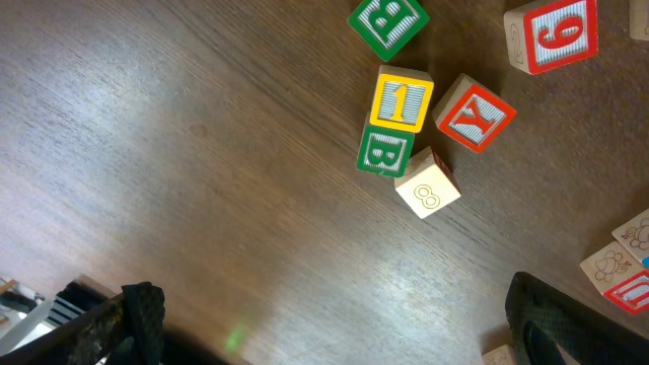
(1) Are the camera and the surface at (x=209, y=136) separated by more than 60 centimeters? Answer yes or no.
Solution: No.
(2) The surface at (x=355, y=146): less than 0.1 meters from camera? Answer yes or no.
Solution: No.
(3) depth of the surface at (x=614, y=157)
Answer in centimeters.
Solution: The z-distance from the camera to the surface at (x=614, y=157) is 20.8 centimeters.
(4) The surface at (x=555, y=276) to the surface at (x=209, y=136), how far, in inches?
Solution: distance from the surface at (x=555, y=276) to the surface at (x=209, y=136) is roughly 11.4 inches
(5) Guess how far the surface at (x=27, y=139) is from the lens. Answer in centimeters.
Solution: From the viewpoint of this photo, the surface at (x=27, y=139) is 28.4 centimeters away.
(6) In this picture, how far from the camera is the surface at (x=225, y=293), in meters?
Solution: In camera coordinates, the surface at (x=225, y=293) has a depth of 0.333 meters.
